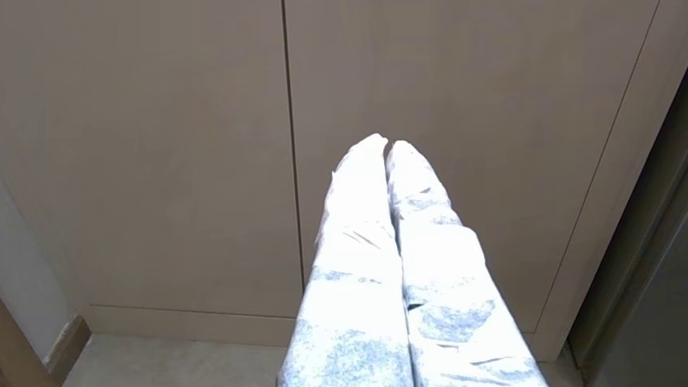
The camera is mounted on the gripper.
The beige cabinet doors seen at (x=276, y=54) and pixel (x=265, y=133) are 0.12 m apart.
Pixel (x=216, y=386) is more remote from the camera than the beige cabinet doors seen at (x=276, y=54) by 0.32 m.
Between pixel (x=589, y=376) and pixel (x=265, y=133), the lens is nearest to pixel (x=265, y=133).
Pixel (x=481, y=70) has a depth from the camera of 0.63 m.
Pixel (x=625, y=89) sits 0.63 m from the camera.
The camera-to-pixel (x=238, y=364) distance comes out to 0.99 m.
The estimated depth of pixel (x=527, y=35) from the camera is 0.60 m.
